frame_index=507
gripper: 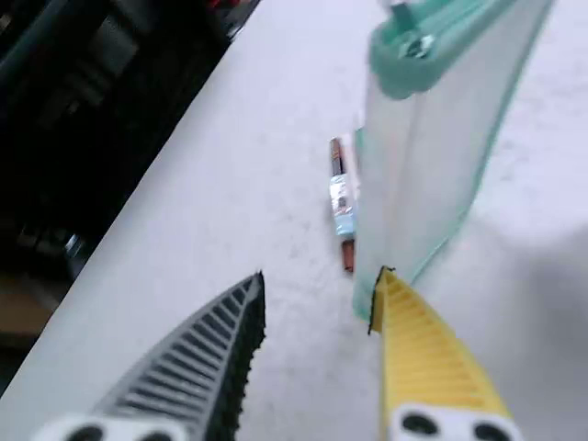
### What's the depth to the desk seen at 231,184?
47.3 centimetres.

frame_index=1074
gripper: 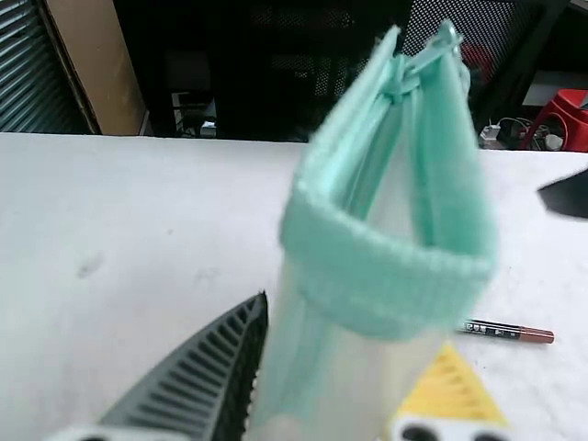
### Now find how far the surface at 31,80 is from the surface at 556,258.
91.0 centimetres.

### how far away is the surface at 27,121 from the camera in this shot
78.6 centimetres.

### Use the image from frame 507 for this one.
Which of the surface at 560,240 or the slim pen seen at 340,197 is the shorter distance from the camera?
The surface at 560,240.

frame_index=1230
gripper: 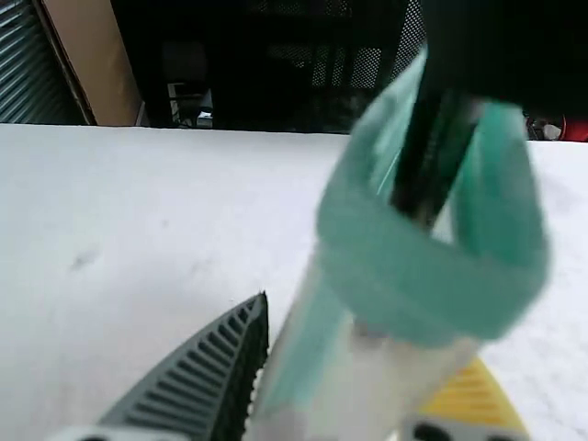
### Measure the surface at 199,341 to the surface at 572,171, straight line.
51.5 centimetres.

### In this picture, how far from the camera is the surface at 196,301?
29.9 centimetres.

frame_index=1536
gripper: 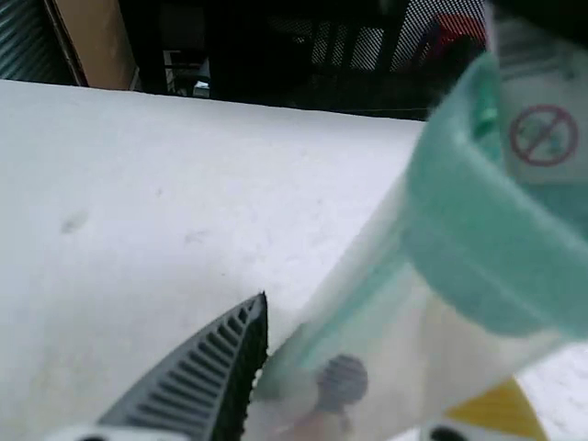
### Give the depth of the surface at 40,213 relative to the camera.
31.4 centimetres.

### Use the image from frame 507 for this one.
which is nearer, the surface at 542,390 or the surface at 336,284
The surface at 542,390.

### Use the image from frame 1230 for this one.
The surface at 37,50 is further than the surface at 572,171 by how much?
35.4 centimetres.

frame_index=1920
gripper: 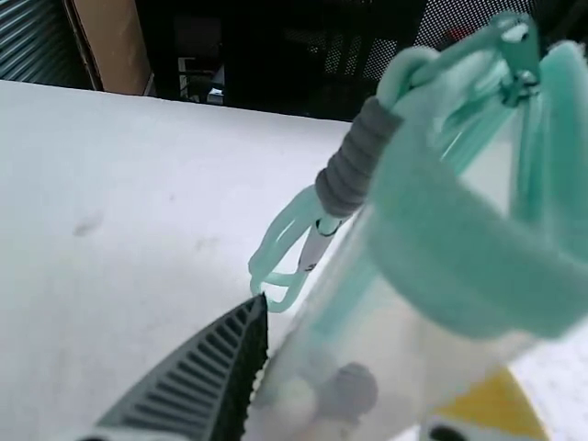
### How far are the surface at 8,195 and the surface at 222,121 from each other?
21.1 centimetres.

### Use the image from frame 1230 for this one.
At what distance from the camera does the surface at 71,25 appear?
90.5 centimetres.

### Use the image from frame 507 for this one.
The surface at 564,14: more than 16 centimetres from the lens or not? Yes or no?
Yes.

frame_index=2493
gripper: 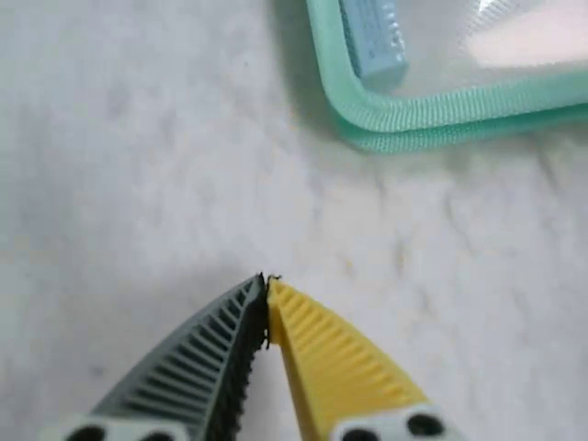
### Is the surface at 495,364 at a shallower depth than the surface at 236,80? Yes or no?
Yes.

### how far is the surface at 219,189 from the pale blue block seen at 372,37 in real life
9.0 centimetres.

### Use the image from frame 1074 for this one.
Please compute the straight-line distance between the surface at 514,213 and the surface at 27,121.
83.4 centimetres.

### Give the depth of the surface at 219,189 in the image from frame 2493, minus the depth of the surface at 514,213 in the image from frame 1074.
-24.4 centimetres.

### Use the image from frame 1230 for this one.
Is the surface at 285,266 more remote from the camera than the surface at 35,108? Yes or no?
No.

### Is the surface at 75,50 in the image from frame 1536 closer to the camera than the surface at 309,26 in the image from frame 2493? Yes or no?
No.

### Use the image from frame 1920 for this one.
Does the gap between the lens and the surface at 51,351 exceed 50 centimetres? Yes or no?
No.

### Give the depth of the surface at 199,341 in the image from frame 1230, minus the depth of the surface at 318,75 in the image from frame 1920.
-49.8 centimetres.

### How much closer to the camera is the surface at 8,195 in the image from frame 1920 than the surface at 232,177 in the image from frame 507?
15.0 centimetres.

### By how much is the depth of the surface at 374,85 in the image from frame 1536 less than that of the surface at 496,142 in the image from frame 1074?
137.3 centimetres.

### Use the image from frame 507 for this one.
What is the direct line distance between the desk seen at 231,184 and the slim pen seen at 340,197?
15.2 centimetres.

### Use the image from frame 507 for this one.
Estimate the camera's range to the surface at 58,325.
52.1 centimetres.

